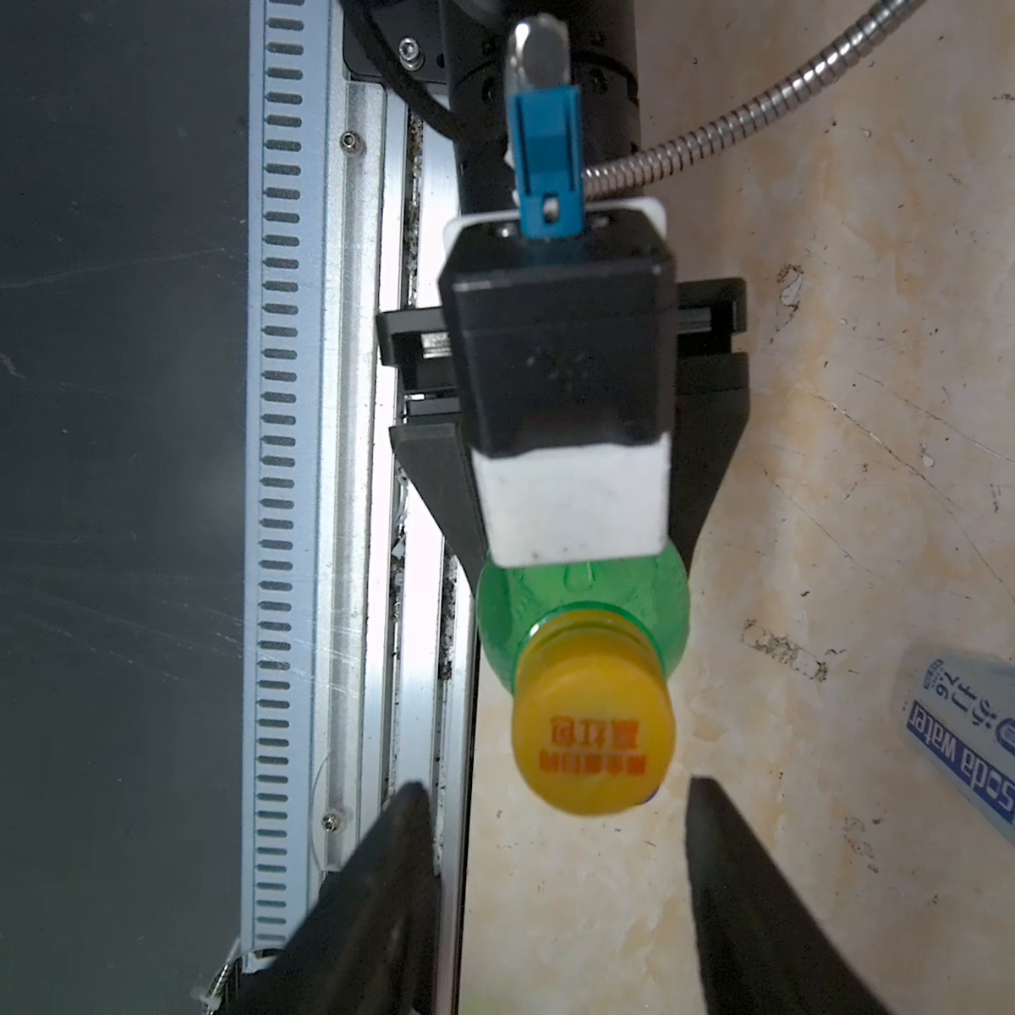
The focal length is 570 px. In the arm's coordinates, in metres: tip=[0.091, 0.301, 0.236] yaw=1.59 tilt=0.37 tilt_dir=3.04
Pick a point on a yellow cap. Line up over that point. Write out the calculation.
Yellow cap: at (595, 731)
Where the gripper would land: (561, 805)
Error right in the picture ≈ 0.006 m
Error up in the picture ≈ 0.014 m
Picture right, in the arm's axes = (cos(yaw), sin(yaw)) = (cos(1.59), sin(1.59)) = (-0.019, 1.000)
Picture up, in the arm's axes = (-sin(yaw), cos(yaw)) = (-1.000, -0.019)
Move = error right · picture right + error up · picture up = 0.006 · (-0.019, 1.000) + 0.014 · (-1.000, -0.019) = (-0.014, 0.006) m
Target = tip + move = (0.091, 0.301) + (-0.014, 0.006) = (0.077, 0.307) m
Length of the move = √((-0.014)² + 0.006²) = 0.015 m
Already lined up (within 0.02 m)? 0.015 < 0.02, so yes
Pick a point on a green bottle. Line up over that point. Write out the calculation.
Green bottle: at (584, 628)
Where the gripper would land: (561, 805)
Error right in the picture ≈ 0.005 m
Error up in the picture ≈ 0.028 m
Picture right, in the arm's axes = (cos(yaw), sin(yaw)) = (cos(1.59), sin(1.59)) = (-0.019, 1.000)
Picture up, in the arm's axes = (-sin(yaw), cos(yaw)) = (-1.000, -0.019)
Move = error right · picture right + error up · picture up = 0.005 · (-0.019, 1.000) + 0.028 · (-1.000, -0.019) = (-0.028, 0.004) m
Target = tip + move = (0.091, 0.301) + (-0.028, 0.004) = (0.063, 0.305) m
Length of the move = √((-0.028)² + 0.004²) = 0.028 m
Already lined up (within 0.02 m)? 0.028 ≥ 0.02, so no
